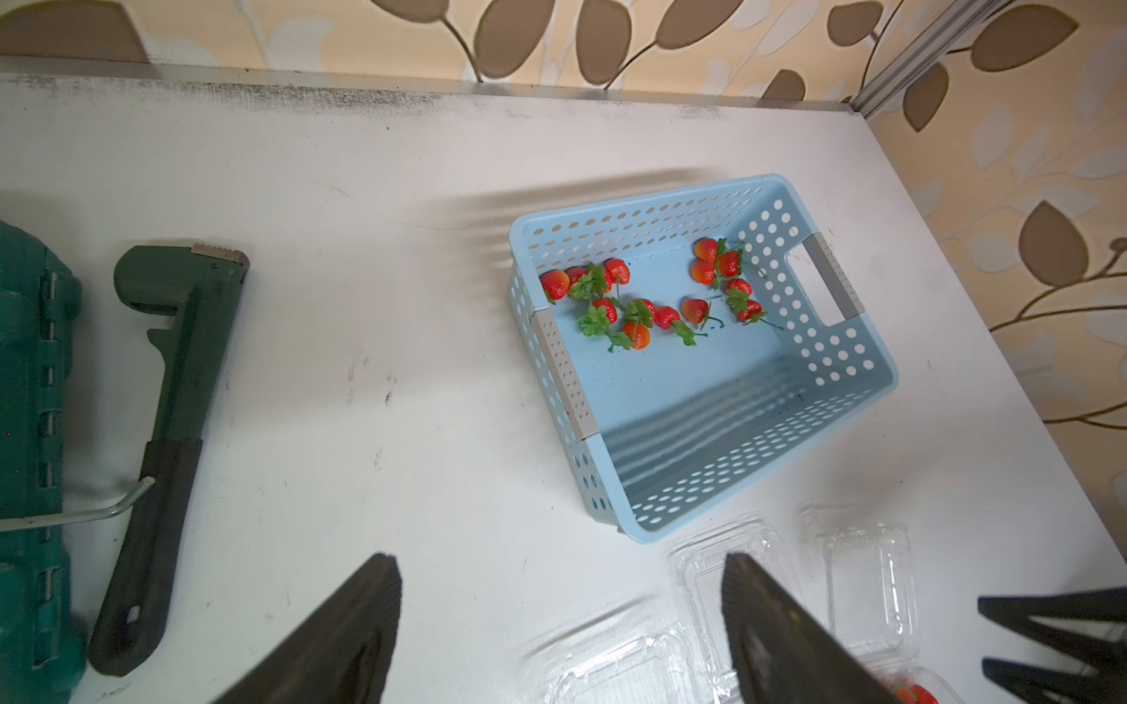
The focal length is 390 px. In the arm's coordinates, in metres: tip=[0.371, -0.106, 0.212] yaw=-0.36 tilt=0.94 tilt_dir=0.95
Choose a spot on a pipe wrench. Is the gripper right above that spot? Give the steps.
Pipe wrench: at (170, 427)
Spot straight below the gripper: (467, 550)
Error right in the image ~ -0.176 m
Error up in the image ~ 0.063 m
Image right, in the arm's axes = (cos(yaw), sin(yaw)) = (cos(-0.36), sin(-0.36)) = (0.936, -0.352)
Image up, in the arm's axes = (-sin(yaw), cos(yaw)) = (0.352, 0.936)
Move = error right * image right + error up * image up = -0.176 * (0.936, -0.352) + 0.063 * (0.352, 0.936) = (-0.143, 0.121) m
Target = tip + move = (0.371, -0.106) + (-0.143, 0.121) = (0.228, 0.015) m
Distance to move = sqrt((-0.143)**2 + 0.121**2) = 0.187 m
Lined up (within 0.02 m)? 0.187 >= 0.02, so no
